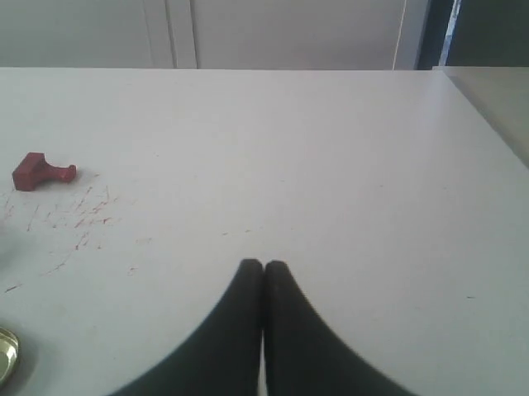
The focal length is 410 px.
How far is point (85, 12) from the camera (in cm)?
81.8
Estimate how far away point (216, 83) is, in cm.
65.2
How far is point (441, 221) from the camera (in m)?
0.375
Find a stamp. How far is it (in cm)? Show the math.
Pixel: (41, 172)
Edge pixels: (40, 152), (46, 182)
Size in pixels = sqrt((46 - 40)^2 + (182 - 152)^2) = 31 px
Real size: about 3.3 cm
Depth = focal length * real size / size in pixels = 410 * 3.3 / 31 = 43.6 cm
